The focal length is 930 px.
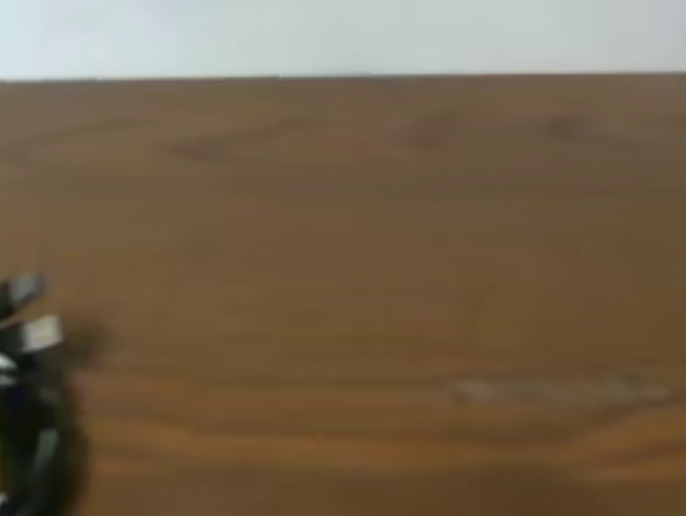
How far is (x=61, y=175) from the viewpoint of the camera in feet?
1.683

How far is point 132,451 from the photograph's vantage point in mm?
339

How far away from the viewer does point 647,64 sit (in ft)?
1.907

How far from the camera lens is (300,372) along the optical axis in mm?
369

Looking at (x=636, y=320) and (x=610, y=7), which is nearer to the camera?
(x=636, y=320)

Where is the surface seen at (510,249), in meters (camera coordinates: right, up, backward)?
(0.079, 0.004, -0.433)

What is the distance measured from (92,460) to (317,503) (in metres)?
0.085

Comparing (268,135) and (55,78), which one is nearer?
(268,135)

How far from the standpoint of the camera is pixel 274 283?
1.380ft

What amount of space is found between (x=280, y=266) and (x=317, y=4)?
0.220 m

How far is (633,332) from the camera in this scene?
14.91 inches

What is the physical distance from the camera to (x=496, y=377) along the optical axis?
0.360 meters

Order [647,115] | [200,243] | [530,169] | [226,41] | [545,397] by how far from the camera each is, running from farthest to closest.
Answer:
1. [226,41]
2. [647,115]
3. [530,169]
4. [200,243]
5. [545,397]

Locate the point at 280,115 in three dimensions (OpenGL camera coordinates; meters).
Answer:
(-0.038, 0.087, -0.563)

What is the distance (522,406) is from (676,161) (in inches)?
8.53

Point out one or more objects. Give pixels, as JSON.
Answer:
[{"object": "cables", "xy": [44, 457]}]

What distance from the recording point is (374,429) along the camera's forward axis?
341 millimetres
